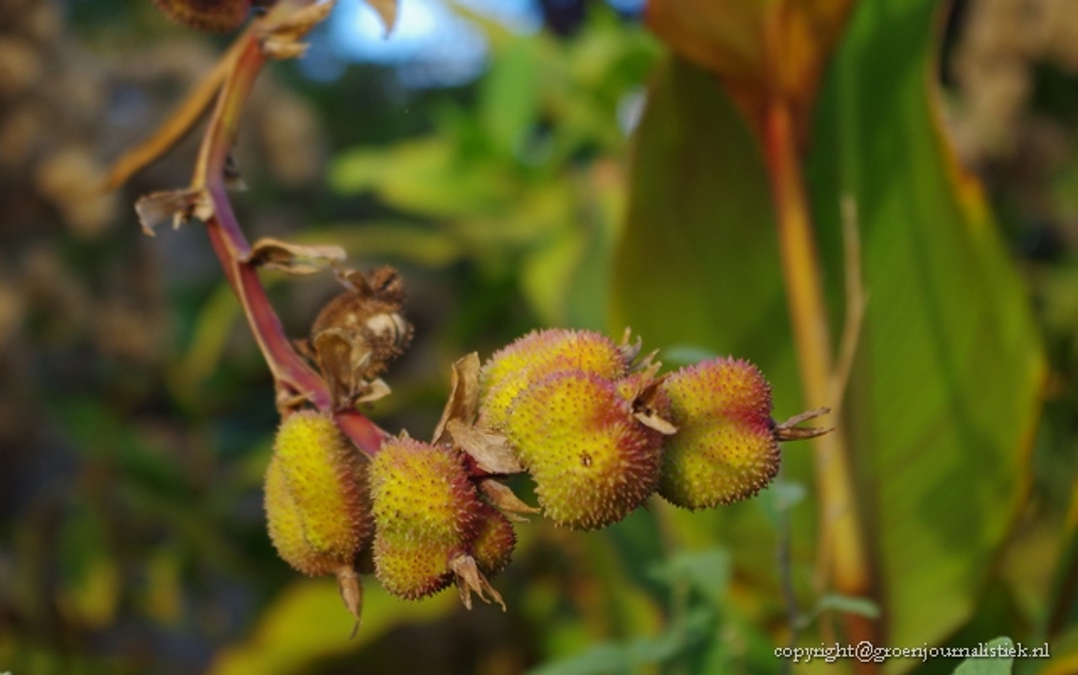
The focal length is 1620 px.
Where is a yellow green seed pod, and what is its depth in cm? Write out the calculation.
Location: (315, 495)
Edges: (309, 413), (324, 573)
Size in pixels = sqrt((324 - 309)^2 + (573 - 413)^2) = 161 px
Physical size: about 2.5 cm
Distance = focal length * physical size / size in pixels = 1620 * 2.5 / 161 = 25.2 cm
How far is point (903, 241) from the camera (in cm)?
50.7
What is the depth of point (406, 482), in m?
0.243
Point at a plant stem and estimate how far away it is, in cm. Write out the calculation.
Location: (819, 371)
Edges: (779, 98), (864, 669)
Size in pixels = sqrt((864 - 779)^2 + (669 - 98)^2) = 577 px
Physical size: about 16.6 cm
Distance = focal length * physical size / size in pixels = 1620 * 16.6 / 577 = 46.6 cm
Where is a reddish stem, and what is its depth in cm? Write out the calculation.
Location: (240, 253)
Edges: (243, 37), (364, 451)
Size in pixels = sqrt((364 - 243)^2 + (451 - 37)^2) = 431 px
Physical size: about 7.3 cm
Distance = focal length * physical size / size in pixels = 1620 * 7.3 / 431 = 27.4 cm
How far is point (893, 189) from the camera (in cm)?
50.7
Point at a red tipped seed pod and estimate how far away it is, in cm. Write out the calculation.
Location: (583, 448)
Edges: (538, 382), (629, 512)
Size in pixels = sqrt((629 - 538)^2 + (512 - 382)^2) = 159 px
Physical size: about 2.4 cm
Distance = focal length * physical size / size in pixels = 1620 * 2.4 / 159 = 24.5 cm
